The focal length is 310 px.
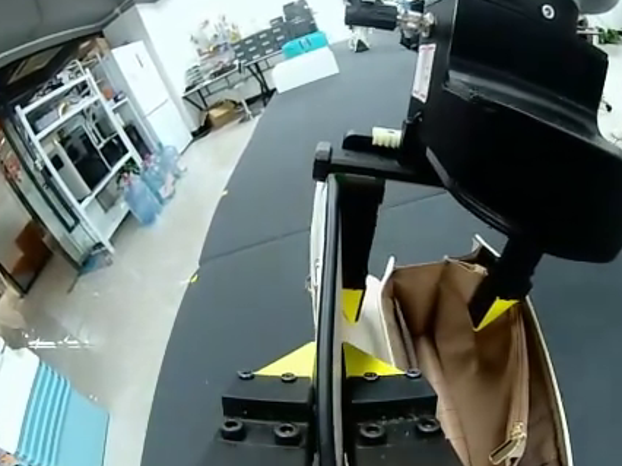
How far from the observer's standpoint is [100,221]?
3020mm

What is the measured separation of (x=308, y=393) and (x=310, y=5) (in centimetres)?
554.3

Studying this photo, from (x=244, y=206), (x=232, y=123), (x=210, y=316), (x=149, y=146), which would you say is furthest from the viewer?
(x=232, y=123)

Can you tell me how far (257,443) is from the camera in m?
0.06

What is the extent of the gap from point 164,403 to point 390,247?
1.233ft

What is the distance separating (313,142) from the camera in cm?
76.0

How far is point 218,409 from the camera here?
1.015 feet

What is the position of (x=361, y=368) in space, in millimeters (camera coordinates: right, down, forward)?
(16, 44, 92)

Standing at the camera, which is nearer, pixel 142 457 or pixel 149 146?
pixel 142 457

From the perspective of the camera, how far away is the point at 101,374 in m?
1.56

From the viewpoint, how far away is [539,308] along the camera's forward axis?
251mm

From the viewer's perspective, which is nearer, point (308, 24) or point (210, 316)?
point (210, 316)

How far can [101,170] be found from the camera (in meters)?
3.10

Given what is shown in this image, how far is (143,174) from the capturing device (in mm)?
3063

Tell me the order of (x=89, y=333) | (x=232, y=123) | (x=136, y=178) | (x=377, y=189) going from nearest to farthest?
(x=377, y=189), (x=89, y=333), (x=136, y=178), (x=232, y=123)

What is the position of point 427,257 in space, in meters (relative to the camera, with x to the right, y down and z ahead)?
(0.144, 0.031, 0.366)

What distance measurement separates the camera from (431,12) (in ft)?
0.33

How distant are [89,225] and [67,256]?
487 mm

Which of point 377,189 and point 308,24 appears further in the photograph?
point 308,24

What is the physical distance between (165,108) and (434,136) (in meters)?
5.21

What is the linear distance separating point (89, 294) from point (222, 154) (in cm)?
229.9

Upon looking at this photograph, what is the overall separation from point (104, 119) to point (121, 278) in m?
2.45

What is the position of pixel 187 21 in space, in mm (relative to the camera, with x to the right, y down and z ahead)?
(-2229, -3711, 4196)
